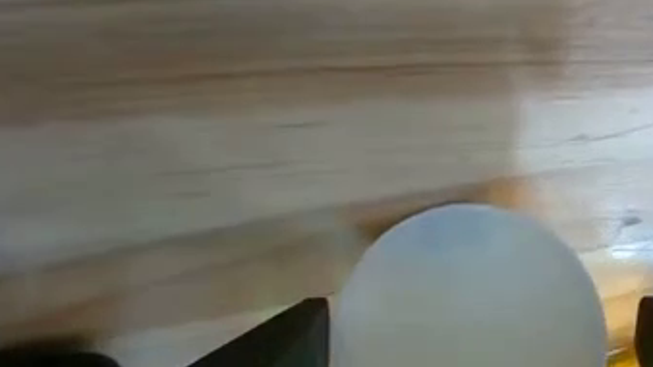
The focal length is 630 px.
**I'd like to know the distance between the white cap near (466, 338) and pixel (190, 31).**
2.5 in

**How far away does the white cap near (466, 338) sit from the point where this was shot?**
3.9 in

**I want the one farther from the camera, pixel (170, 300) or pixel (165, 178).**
Pixel (170, 300)

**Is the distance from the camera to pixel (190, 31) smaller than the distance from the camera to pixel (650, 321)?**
Yep

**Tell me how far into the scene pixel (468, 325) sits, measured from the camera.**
4.0 in

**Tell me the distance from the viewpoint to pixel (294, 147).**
3.5 in

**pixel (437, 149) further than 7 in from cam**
Nope

